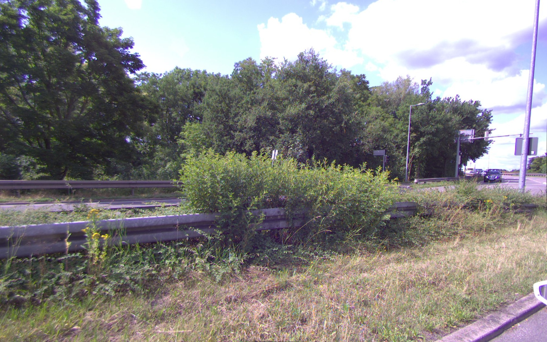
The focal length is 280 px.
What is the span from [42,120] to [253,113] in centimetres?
1308

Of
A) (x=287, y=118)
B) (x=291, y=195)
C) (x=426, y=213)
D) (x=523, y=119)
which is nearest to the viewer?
(x=291, y=195)

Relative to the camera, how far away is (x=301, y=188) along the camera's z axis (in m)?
4.50

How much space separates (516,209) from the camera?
8874 mm

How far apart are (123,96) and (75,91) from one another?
1.91 meters

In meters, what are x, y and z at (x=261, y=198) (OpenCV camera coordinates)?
(-0.21, 0.36, 4.19)

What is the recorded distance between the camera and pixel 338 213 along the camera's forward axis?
14.9 feet

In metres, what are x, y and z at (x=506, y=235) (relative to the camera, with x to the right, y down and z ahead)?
(4.81, 1.25, 5.84)

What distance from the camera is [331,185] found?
14.7ft

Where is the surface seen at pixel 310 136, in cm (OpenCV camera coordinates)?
(266, -271, 2135)

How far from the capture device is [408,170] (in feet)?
133

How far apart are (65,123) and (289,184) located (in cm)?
1397

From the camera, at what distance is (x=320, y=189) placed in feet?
15.1

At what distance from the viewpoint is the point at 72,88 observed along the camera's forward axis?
1240 cm

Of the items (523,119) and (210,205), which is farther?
(523,119)

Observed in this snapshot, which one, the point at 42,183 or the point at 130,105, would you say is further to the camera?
the point at 130,105

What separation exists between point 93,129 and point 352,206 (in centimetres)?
1482

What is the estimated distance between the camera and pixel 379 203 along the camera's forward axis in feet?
15.3

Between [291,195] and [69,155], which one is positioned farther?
[69,155]

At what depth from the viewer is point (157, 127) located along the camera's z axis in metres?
37.6

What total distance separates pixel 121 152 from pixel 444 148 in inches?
1626

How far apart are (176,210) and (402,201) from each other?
14.5 ft

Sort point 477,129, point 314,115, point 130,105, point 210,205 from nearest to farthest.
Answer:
point 210,205 → point 130,105 → point 314,115 → point 477,129
